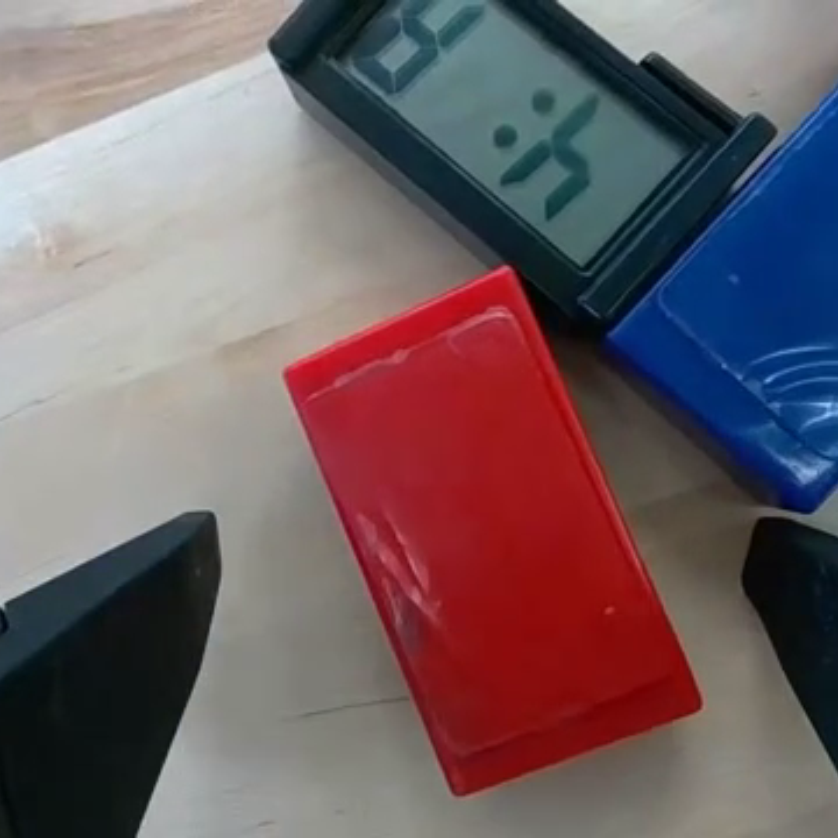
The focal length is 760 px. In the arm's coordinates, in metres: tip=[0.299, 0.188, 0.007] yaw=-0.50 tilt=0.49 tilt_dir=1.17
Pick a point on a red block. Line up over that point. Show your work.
Red block: at (494, 524)
Spot straight below the gripper: (483, 556)
Offset right in the image ≈ 0.001 m
Offset up in the image ≈ 0.005 m
Image right, in the arm's axes = (cos(yaw), sin(yaw)) = (cos(-0.50), sin(-0.50)) = (0.878, -0.479)
Image up, in the arm's axes = (-sin(yaw), cos(yaw)) = (0.479, 0.878)
Move = offset right · image right + offset up · image up = 0.001 · (0.878, -0.479) + 0.005 · (0.479, 0.878) = (0.003, 0.004) m
New position = tip + move = (0.299, 0.188) + (0.003, 0.004) = (0.302, 0.192) m
Length of the move = √(0.003² + 0.004²) = 0.005 m
Lined up already (within 0.02 m)? 0.005 < 0.02, so yes
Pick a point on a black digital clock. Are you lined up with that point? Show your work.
Black digital clock: at (515, 129)
Spot straight below the gripper: (483, 556)
Offset right in the image ≈ 0.004 m
Offset up in the image ≈ 0.057 m
Image right, in the arm's axes = (cos(yaw), sin(yaw)) = (cos(-0.50), sin(-0.50)) = (0.878, -0.479)
Image up, in the arm's axes = (-sin(yaw), cos(yaw)) = (0.479, 0.878)
Move = offset right · image right + offset up · image up = 0.004 · (0.878, -0.479) + 0.057 · (0.479, 0.878) = (0.031, 0.048) m
New position = tip + move = (0.299, 0.188) + (0.031, 0.048) = (0.330, 0.236) m
Length of the move = √(0.031² + 0.048²) = 0.057 m
Lined up (within 0.02 m)? 0.057 ≥ 0.02, so no
